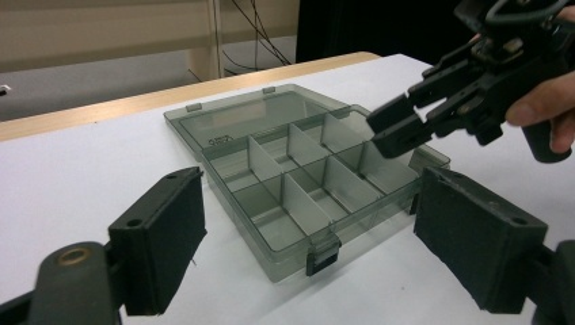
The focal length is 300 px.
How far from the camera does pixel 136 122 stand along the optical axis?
1.218 ft

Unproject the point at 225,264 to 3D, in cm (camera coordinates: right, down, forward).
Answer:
(-4.7, 7.8, 22.3)

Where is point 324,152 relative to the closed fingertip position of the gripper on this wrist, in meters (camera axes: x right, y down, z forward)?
(0.025, -0.017, 0.164)

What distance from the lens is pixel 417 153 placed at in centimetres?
29.6

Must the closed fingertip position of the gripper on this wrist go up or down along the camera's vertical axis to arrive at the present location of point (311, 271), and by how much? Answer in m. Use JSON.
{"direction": "down", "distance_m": 0.070}

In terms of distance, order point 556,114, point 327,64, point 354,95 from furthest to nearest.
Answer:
1. point 327,64
2. point 354,95
3. point 556,114

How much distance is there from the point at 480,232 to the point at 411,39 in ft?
4.234

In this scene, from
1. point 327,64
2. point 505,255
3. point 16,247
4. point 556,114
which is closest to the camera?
point 505,255

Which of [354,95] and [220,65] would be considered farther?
[220,65]

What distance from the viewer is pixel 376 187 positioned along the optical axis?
297 millimetres

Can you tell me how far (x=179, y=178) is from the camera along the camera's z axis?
9.0cm

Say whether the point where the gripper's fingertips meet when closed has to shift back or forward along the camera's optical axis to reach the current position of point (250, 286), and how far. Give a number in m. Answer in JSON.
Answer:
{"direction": "forward", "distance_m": 0.098}

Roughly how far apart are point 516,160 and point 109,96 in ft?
6.755

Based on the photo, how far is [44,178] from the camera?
28.2 cm

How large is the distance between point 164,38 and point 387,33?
3.648ft

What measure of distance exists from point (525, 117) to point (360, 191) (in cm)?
12.2

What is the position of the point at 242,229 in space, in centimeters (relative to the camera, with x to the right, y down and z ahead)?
(-3.7, 5.5, 24.1)

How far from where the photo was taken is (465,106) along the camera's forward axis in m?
0.192

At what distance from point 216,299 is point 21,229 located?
0.173 m

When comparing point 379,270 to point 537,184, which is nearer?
point 379,270

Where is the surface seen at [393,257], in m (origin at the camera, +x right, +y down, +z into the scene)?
(0.086, 0.077, 0.237)

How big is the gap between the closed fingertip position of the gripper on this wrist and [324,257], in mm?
113

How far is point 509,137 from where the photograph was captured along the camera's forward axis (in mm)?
396

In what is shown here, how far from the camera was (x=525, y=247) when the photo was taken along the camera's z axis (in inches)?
2.54

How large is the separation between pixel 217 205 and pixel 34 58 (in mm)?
1528

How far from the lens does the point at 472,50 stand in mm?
224

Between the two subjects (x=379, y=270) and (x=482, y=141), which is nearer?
(x=482, y=141)
